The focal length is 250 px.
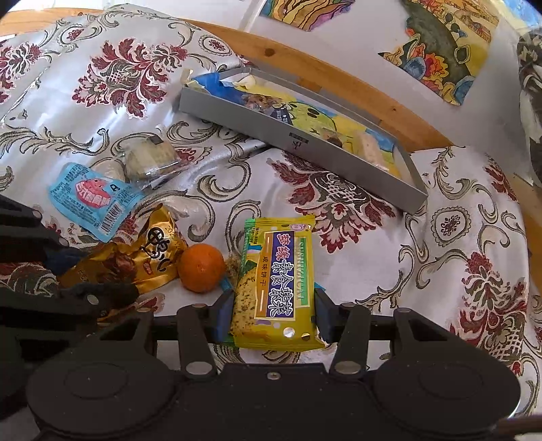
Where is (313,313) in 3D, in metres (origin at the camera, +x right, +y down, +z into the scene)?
(0.021, 0.042, 0.129)

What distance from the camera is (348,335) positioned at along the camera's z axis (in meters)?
0.073

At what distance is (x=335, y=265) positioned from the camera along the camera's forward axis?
0.792ft

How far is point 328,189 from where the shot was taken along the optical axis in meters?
0.277

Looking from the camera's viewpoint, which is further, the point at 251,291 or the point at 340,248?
the point at 340,248

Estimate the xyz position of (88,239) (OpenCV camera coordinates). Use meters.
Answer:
(-0.152, 0.005, 0.168)

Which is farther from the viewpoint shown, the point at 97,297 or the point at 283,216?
the point at 283,216

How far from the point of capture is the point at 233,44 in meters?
0.433

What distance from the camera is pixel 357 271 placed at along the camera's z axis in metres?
0.242

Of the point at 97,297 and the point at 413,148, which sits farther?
the point at 413,148

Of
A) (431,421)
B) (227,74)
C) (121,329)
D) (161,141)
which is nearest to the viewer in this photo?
(431,421)

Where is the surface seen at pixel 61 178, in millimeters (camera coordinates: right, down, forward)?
(-204, -53, 176)

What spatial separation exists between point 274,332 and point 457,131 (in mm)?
655

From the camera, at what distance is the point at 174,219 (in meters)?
0.209

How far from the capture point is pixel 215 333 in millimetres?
91

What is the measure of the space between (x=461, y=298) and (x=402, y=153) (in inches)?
12.57

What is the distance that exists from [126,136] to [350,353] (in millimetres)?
325

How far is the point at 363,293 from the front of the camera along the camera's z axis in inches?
9.25

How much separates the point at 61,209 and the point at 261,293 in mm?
193

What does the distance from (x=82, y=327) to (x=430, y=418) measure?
0.411ft

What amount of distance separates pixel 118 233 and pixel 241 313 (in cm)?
13.0

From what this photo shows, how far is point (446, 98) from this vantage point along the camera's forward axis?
44.3 cm

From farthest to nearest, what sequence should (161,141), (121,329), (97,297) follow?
1. (161,141)
2. (97,297)
3. (121,329)
